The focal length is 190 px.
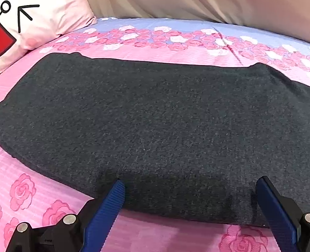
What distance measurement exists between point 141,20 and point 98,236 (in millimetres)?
501

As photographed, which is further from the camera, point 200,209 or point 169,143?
point 169,143

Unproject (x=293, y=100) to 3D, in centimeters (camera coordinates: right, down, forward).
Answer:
(16.0, -3.1, 17.5)

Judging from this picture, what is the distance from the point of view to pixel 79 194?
139 millimetres

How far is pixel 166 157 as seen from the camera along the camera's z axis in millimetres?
139

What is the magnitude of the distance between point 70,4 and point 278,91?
54.3cm

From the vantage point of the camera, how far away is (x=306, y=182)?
0.364 feet

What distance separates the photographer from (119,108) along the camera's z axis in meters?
0.177

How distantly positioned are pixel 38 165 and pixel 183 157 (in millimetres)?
122

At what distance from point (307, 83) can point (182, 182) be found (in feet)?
0.917

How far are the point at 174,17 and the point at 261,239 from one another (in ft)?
1.705

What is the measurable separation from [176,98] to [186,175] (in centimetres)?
8.5

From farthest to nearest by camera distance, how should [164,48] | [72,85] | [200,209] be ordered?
[164,48]
[72,85]
[200,209]

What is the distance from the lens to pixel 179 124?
16.2cm

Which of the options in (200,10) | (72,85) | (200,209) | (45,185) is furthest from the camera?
(200,10)

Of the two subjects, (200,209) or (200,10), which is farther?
(200,10)

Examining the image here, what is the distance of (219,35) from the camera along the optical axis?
1.167ft

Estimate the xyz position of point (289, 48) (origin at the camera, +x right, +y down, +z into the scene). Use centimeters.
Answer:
(30.1, -18.6, 32.5)

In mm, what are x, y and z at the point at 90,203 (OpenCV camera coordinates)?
(-35, 39, 88)

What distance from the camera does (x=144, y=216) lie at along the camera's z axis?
0.406 feet

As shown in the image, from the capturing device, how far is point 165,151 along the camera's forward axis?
5.63 inches

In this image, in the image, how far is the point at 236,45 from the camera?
12.40 inches

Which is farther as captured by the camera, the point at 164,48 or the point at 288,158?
the point at 164,48
